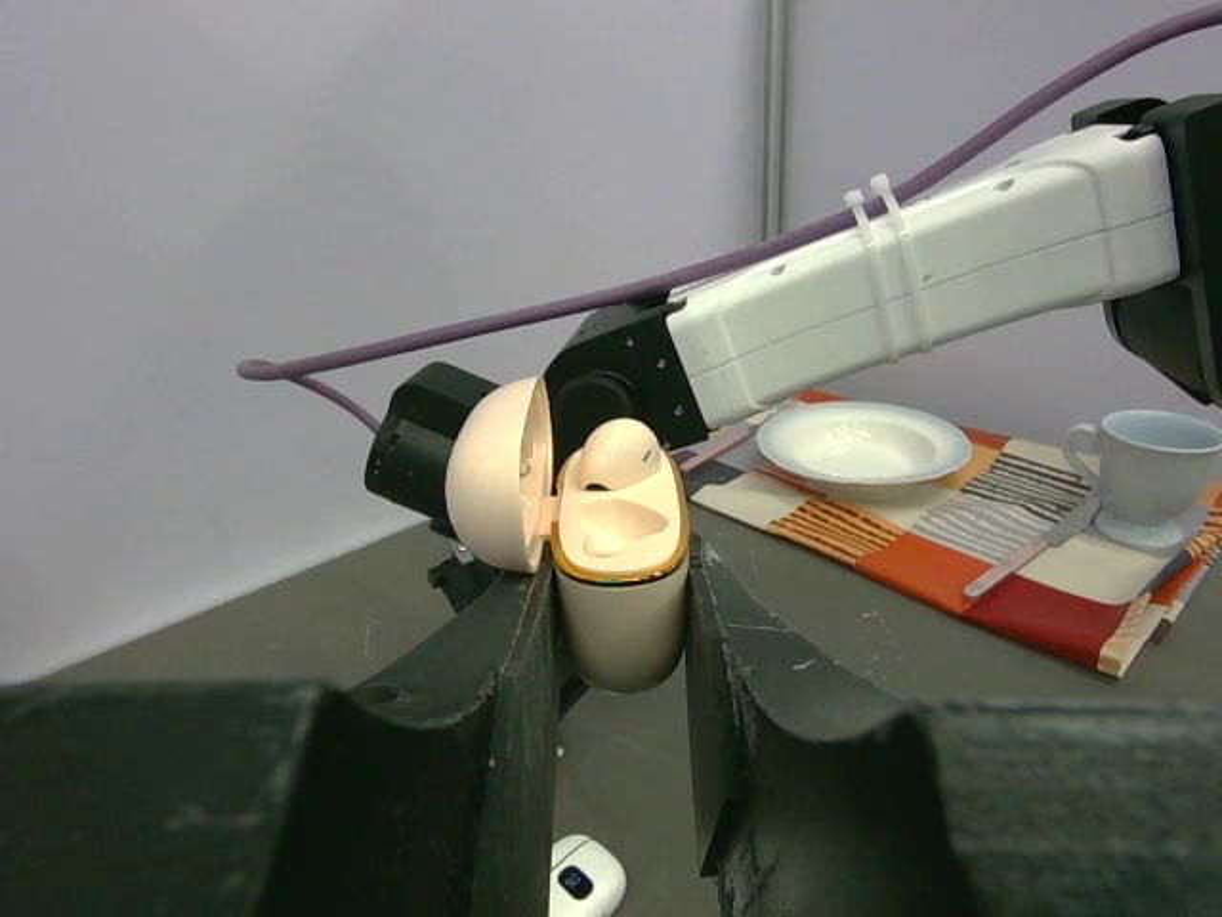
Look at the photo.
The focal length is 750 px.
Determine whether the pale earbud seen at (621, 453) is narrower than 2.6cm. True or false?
True
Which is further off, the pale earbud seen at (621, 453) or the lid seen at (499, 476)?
pale earbud
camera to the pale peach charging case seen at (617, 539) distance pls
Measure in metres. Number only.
0.120
